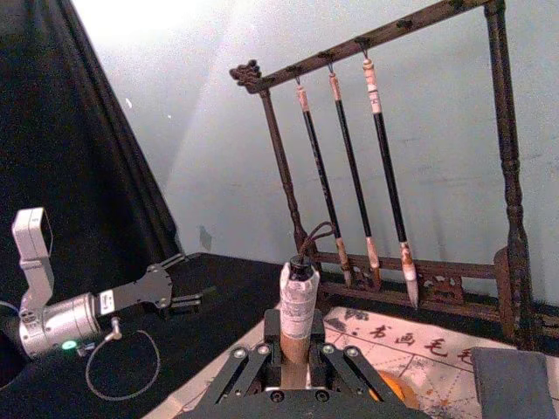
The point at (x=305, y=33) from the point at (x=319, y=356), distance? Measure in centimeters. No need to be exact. 47
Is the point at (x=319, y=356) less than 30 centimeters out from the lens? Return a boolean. true
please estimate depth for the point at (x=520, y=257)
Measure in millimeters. 298
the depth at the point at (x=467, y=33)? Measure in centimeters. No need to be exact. 36
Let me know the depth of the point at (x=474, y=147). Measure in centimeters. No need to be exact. 40
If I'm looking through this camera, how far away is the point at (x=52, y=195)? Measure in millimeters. 889
